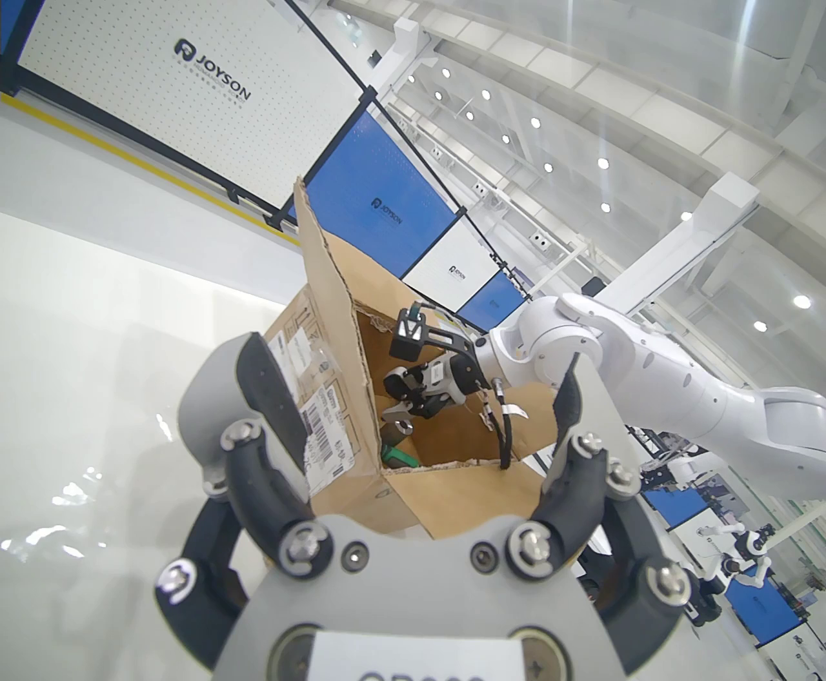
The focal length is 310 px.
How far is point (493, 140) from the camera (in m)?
7.19
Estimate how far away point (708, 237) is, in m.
5.45
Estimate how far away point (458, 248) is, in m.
3.48
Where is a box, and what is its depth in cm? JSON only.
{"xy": [331, 336], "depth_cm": 27.9}
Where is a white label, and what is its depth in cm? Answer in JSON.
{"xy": [328, 454], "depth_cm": 25.5}
